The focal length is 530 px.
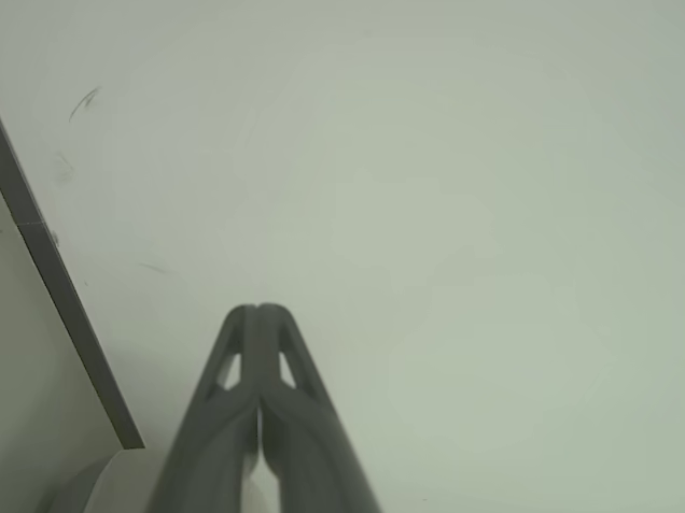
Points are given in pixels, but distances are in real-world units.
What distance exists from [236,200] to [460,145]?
290mm

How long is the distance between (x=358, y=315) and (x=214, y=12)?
46.1 centimetres

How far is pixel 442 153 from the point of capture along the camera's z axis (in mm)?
667

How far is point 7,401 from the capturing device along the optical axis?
64.7 cm

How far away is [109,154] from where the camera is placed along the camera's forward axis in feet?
2.147

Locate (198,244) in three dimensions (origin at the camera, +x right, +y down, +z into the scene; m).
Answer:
(-0.204, -0.017, 0.733)

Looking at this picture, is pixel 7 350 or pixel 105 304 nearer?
pixel 7 350

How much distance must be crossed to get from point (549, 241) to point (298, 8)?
43.6 centimetres

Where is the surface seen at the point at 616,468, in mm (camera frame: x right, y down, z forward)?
(471, 368, 982)

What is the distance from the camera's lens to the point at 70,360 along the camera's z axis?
2.669 ft

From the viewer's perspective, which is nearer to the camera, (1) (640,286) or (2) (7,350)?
(2) (7,350)

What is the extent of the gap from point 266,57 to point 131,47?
15.9cm

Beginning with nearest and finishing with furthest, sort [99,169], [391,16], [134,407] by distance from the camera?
1. [391,16]
2. [99,169]
3. [134,407]

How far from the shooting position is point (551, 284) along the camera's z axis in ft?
2.530

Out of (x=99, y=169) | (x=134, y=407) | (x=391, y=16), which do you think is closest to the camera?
(x=391, y=16)

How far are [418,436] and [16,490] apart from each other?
0.635 metres

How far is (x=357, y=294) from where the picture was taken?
0.782 m

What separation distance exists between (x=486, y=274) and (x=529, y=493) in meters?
0.510

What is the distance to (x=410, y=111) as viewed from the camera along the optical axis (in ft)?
2.089

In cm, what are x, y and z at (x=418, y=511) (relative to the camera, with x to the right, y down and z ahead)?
(14.6, 50.1, 107.1)

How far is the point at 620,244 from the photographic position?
0.736 metres

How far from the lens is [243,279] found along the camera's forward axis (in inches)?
30.22

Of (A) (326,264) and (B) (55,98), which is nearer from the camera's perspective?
(B) (55,98)
